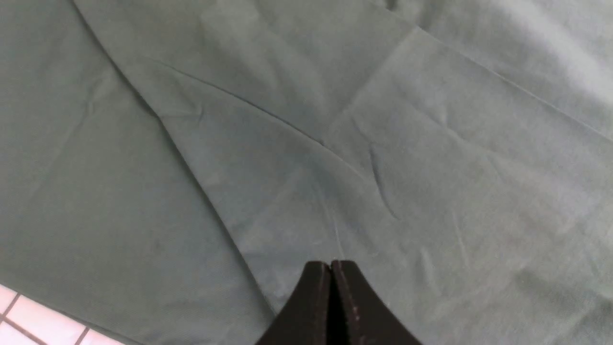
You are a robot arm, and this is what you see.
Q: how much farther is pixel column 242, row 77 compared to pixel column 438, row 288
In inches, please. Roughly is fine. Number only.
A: 2
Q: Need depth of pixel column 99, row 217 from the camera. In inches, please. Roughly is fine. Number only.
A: 11
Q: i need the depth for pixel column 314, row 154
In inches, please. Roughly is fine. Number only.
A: 10
